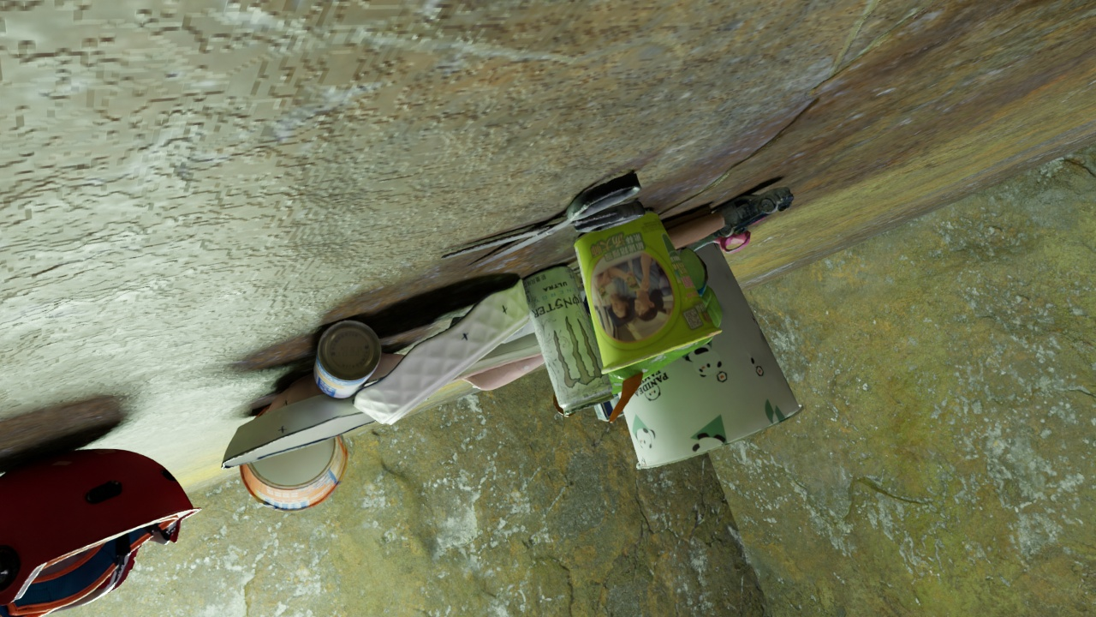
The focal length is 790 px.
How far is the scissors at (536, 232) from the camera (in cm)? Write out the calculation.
Edges: (448, 257), (635, 171)
Actual size across the view ≈ 15.4 cm
Size in the image = √((635 − 448)² + (257 − 171)²) = 206 px
Distance = focal length × actual size ÷ size in the image = 790 × 15.4 ÷ 206 = 59.1 cm
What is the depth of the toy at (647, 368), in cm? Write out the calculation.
Edges: (694, 250), (601, 418)
Actual size across the view ≈ 21.5 cm
Size in the image = √((694 − 601)² + (418 − 250)²) = 192 px
Distance = focal length × actual size ÷ size in the image = 790 × 21.5 ÷ 192 = 88.5 cm
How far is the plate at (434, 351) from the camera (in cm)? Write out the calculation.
Edges: (363, 413), (525, 295)
Actual size across the view ≈ 19.8 cm
Size in the image = √((525 − 363)² + (413 − 295)²) = 200 px
Distance = focal length × actual size ÷ size in the image = 790 × 19.8 ÷ 200 = 78.2 cm
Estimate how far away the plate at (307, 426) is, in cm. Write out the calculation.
Edges: (222, 466), (373, 418)
Actual size across the view ≈ 17.6 cm
Size in the image = √((373 − 222)² + (466 − 418)²) = 158 px
Distance = focal length × actual size ÷ size in the image = 790 × 17.6 ÷ 158 = 88.0 cm
